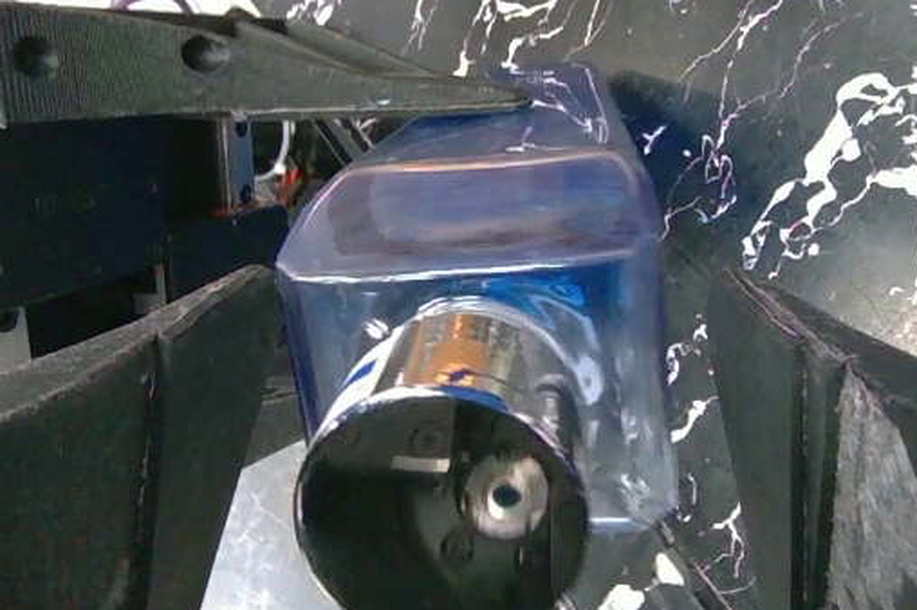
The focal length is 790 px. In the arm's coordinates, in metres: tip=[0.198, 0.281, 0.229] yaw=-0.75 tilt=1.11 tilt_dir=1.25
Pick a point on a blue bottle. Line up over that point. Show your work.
Blue bottle: at (473, 269)
Where the gripper would land: (494, 284)
Error right in the picture: about 0.011 m (as if seen from straight overhead; perspective puts the point's pixel left of the landing spot)
Error up in the picture: about 0.003 m
Picture right, in the arm's axes = (cos(yaw), sin(yaw)) = (cos(-0.75), sin(-0.75)) = (0.732, -0.682)
Picture up, in the arm's axes = (-sin(yaw), cos(yaw)) = (0.682, 0.732)
Move = error right * picture right + error up * picture up = 0.011 * (0.732, -0.682) + 0.003 * (0.682, 0.732) = (0.010, -0.005) m
Goal = tip + move = (0.198, 0.281) + (0.010, -0.005) = (0.208, 0.276) m
Distance to move = sqrt(0.010^2 + (-0.005)^2) = 0.011 m
Lined up before moving (within 0.02 m)? 0.011 < 0.02, so yes
